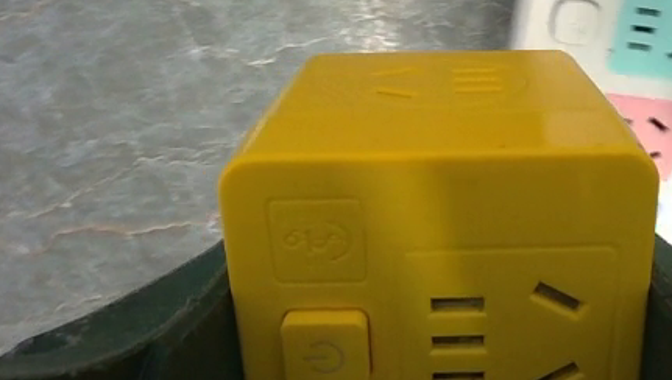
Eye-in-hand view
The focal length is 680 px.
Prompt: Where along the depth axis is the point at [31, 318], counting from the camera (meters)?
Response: The camera is 0.389m from the point at [31, 318].

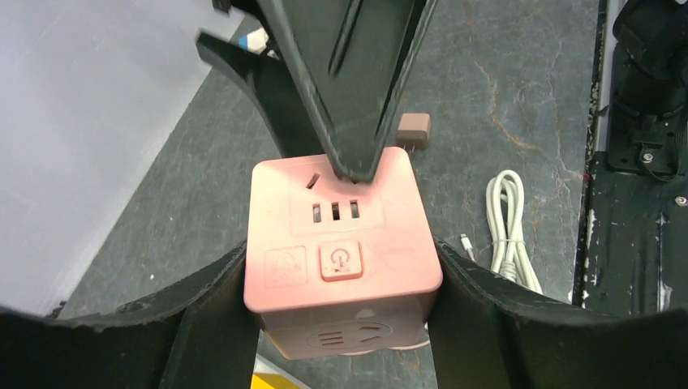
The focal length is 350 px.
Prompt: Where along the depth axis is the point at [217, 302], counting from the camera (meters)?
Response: The camera is 0.086m from the point at [217, 302].

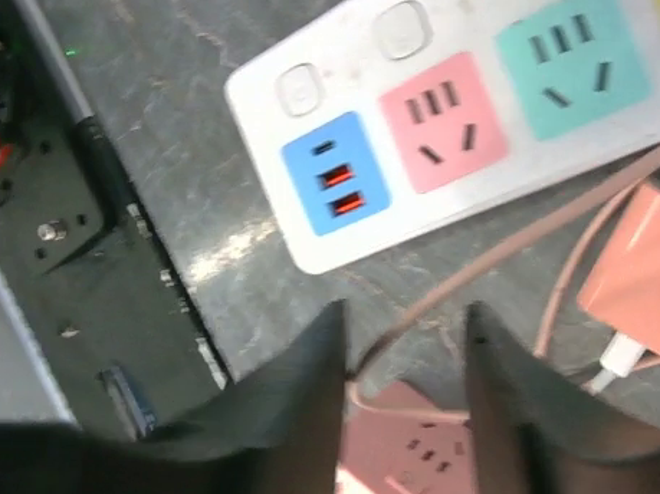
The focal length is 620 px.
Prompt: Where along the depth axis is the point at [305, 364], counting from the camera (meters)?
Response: The camera is 0.104m from the point at [305, 364].

